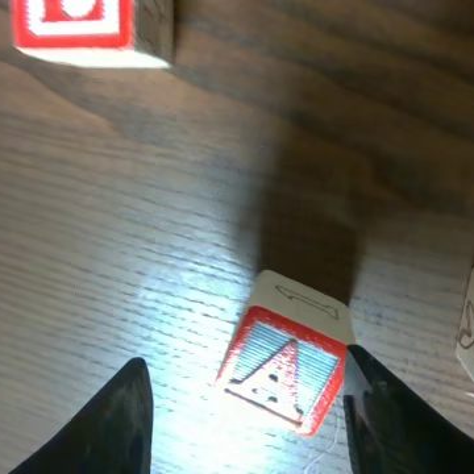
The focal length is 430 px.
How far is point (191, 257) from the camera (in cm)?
13.8
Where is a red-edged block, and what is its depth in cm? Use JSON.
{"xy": [282, 370], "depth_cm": 10.8}
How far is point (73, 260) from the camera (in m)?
0.146
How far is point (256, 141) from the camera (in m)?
0.128
